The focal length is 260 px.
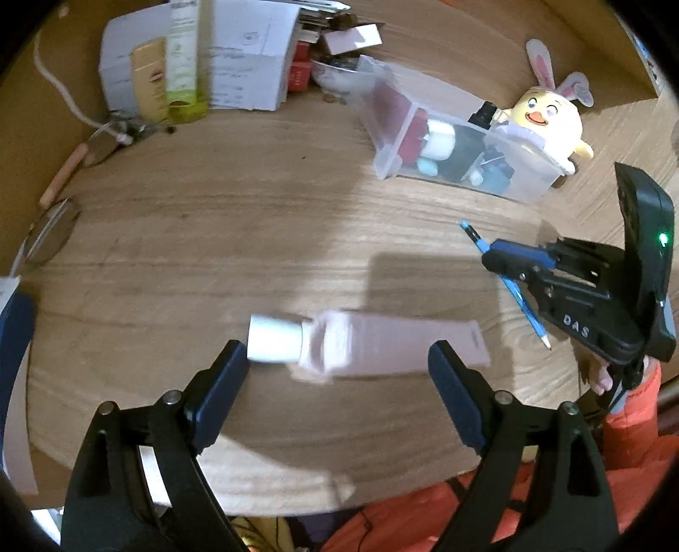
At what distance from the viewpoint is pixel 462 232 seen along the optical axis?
8.24 inches

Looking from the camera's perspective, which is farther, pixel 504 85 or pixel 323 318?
pixel 504 85

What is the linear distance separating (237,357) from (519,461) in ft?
0.34

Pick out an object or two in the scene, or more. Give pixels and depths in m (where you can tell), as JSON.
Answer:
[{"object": "pencil", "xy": [526, 306], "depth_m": 0.177}, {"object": "green-yellow bottle", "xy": [183, 64]}, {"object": "soft pale-pink tube", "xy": [395, 344], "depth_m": 0.128}, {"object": "yellow plush chick", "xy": [548, 119]}, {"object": "white cardboard box", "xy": [251, 55]}]

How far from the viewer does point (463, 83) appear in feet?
1.14

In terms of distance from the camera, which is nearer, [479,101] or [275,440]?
[275,440]

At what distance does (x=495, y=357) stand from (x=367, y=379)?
0.318ft

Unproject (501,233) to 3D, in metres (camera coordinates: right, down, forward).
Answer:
(0.166, -0.042, 0.228)

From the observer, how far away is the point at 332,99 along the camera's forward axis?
296mm

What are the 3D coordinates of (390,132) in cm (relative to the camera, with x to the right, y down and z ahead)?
(4.3, -12.0, 19.5)

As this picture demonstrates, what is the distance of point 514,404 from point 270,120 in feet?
0.99

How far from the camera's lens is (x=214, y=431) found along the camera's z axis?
6.7 centimetres

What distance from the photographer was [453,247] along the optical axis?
0.643ft

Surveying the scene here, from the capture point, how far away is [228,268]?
14.2cm

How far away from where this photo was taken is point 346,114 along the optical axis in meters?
0.28

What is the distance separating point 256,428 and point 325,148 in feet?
0.75

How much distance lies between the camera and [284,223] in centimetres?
16.9
